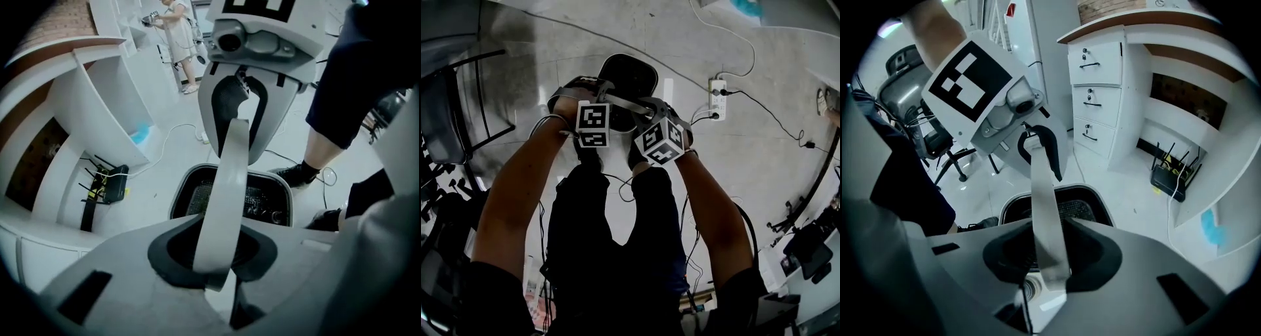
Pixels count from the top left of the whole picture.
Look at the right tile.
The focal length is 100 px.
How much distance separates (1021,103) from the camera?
78 millimetres

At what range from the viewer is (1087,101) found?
1.499ft

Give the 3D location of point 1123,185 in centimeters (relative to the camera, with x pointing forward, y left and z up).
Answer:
(50.1, -41.1, -9.3)

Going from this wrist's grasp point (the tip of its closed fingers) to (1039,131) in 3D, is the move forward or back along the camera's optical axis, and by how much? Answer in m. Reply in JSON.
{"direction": "forward", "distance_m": 0.023}

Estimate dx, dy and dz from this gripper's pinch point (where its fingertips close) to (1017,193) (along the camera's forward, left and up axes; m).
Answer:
(0.459, 0.207, -0.095)

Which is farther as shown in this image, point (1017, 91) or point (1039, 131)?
point (1039, 131)

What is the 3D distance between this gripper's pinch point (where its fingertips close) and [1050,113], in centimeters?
12.3

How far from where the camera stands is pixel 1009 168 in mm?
743

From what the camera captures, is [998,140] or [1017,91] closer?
[1017,91]

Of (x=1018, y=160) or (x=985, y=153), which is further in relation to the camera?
(x=1018, y=160)

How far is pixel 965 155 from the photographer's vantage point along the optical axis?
0.857 m

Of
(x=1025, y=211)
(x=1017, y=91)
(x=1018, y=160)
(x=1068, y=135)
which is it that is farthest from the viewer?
(x=1068, y=135)

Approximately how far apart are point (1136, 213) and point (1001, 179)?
85.6cm

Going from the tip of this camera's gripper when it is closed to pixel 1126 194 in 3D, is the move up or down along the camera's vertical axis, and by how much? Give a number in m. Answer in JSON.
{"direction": "down", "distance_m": 0.087}

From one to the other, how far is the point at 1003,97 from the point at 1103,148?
569 mm

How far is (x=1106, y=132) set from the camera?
1.519 feet

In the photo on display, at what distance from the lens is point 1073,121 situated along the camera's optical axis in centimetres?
63.3

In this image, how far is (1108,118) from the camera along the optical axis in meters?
0.414

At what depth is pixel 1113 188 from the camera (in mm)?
498

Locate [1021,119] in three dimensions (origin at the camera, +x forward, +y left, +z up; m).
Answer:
(0.105, 0.037, 0.057)

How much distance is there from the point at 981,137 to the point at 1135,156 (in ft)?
3.070

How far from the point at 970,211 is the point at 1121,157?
1090 millimetres

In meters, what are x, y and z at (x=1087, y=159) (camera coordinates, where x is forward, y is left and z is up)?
(0.695, -0.246, 0.065)

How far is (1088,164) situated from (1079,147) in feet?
0.484

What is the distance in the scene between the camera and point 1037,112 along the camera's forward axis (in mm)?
109

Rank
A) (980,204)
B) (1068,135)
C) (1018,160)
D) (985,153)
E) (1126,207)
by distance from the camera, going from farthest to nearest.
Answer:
(1068,135)
(980,204)
(1126,207)
(1018,160)
(985,153)

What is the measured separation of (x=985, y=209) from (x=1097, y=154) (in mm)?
769
